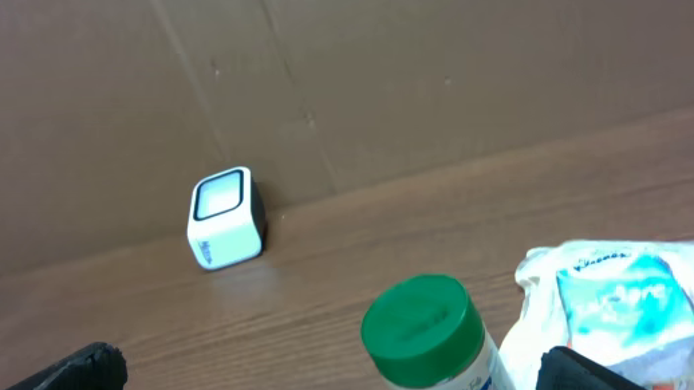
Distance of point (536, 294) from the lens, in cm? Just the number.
32.5

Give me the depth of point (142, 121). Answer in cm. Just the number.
65.5

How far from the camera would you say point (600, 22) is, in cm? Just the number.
49.6

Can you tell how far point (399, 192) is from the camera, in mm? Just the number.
587

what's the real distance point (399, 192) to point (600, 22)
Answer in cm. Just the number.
29.9

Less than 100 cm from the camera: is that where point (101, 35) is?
yes

